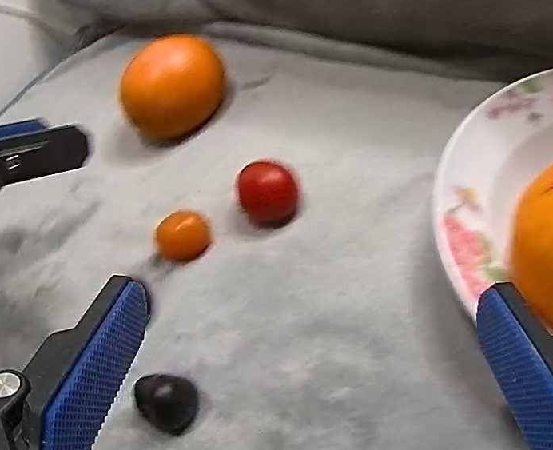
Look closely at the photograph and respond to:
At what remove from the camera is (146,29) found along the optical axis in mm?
429

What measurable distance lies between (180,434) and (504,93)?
0.708ft

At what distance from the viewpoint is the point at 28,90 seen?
43.8 cm

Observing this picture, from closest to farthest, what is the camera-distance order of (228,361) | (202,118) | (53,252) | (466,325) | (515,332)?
(515,332) < (466,325) < (228,361) < (53,252) < (202,118)

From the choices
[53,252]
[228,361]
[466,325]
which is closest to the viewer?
[466,325]

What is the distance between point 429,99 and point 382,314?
0.142 metres

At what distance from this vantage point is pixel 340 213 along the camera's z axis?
241 millimetres

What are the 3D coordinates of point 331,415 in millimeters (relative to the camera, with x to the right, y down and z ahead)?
(20, 74, 179)

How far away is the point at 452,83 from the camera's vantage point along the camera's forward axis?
0.913 feet

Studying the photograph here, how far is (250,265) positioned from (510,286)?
0.481 ft

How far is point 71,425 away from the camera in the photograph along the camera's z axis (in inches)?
3.02

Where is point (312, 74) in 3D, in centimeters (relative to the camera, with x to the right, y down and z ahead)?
(2.4, -10.1, 32.1)

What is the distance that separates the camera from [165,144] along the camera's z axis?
1.050 feet

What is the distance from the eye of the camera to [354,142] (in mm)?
270

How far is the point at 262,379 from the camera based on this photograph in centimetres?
19.8

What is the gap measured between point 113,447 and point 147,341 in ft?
0.180

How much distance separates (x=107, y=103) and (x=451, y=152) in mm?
284

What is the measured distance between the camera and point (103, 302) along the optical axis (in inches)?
4.09

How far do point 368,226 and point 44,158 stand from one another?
0.149 metres

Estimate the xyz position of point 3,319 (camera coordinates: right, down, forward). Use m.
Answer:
(-0.159, 0.060, 0.253)

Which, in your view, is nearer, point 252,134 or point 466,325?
point 466,325

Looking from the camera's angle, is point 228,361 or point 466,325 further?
point 228,361

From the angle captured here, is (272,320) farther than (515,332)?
Yes
